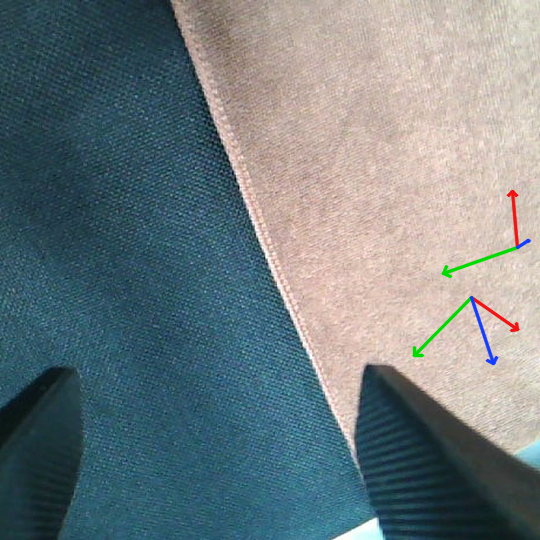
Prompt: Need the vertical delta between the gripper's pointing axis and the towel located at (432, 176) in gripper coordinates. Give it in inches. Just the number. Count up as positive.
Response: 0.8

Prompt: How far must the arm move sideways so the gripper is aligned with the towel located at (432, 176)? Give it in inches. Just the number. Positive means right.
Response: 3.4

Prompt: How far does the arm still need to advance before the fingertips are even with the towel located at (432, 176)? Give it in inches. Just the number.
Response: 4.7

